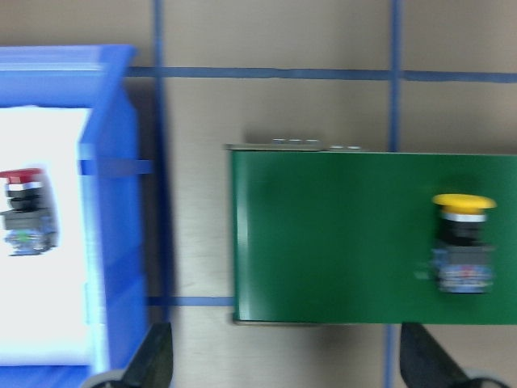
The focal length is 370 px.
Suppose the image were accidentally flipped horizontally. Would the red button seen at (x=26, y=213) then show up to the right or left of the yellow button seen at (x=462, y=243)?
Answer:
right
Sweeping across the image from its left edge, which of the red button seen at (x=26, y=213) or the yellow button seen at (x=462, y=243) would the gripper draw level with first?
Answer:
the red button
